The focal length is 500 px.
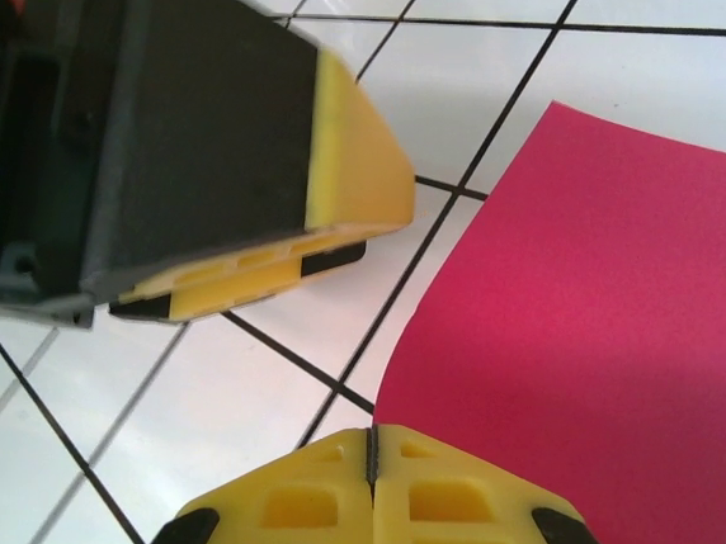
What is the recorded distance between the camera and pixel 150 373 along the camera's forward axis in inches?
10.07

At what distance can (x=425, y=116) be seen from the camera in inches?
9.96

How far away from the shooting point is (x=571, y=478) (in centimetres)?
14.6

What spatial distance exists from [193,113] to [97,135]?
1.7cm

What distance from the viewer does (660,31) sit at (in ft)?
0.705

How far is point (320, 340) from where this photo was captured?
21.8cm

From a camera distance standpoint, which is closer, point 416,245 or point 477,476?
point 477,476

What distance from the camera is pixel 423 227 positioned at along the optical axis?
0.728 feet

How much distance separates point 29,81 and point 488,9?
24.9cm

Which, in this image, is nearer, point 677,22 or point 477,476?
point 477,476

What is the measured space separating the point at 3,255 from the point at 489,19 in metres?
0.260

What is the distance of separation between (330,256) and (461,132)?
0.117 meters

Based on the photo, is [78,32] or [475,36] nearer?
[78,32]

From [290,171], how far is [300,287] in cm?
15.3

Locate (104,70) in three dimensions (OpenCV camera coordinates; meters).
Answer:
(-0.044, -0.034, 0.085)

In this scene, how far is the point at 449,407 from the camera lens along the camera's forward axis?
0.173m

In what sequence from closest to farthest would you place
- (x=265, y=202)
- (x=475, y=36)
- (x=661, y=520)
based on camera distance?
(x=265, y=202) → (x=661, y=520) → (x=475, y=36)

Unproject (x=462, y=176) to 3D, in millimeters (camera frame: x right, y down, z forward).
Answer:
(45, -43, 225)

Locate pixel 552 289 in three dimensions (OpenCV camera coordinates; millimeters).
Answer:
(66, 6, 175)

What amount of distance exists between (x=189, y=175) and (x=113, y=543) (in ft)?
0.681

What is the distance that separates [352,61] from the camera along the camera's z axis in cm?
30.3

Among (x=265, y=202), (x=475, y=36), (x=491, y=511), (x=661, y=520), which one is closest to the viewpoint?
(x=491, y=511)

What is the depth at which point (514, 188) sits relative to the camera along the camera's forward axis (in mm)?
203
